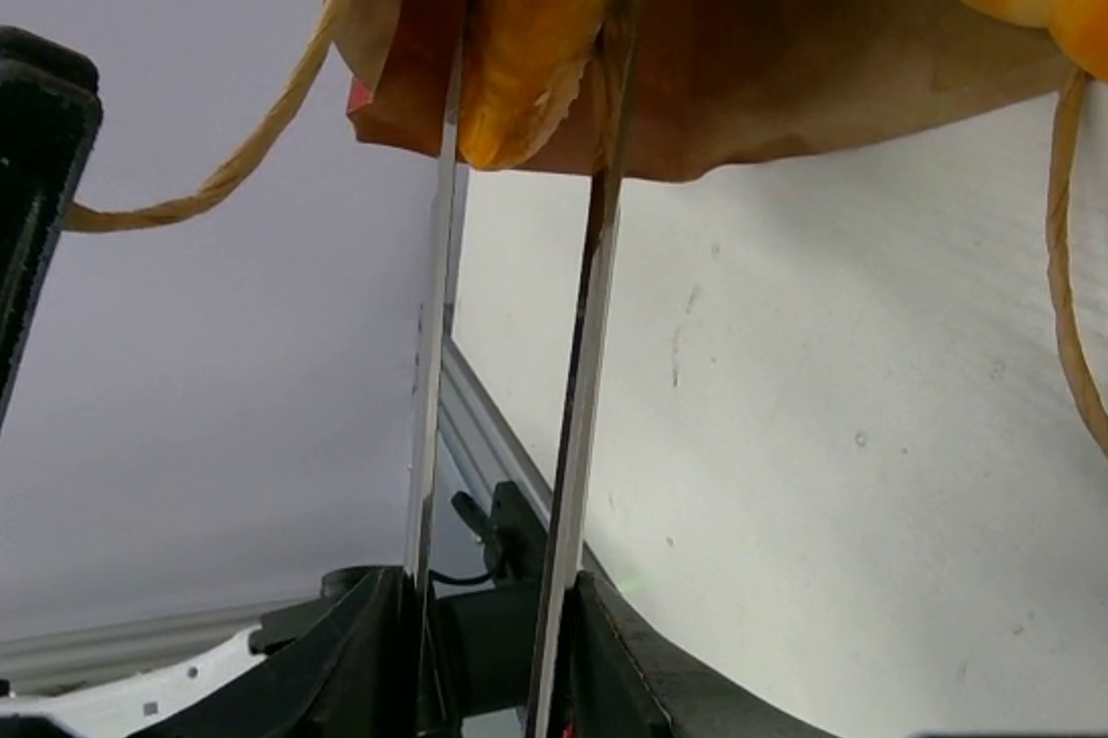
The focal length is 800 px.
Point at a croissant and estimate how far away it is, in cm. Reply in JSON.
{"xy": [536, 19], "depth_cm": 12.7}
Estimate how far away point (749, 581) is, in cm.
28.9
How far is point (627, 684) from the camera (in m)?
0.087
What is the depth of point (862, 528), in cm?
23.6
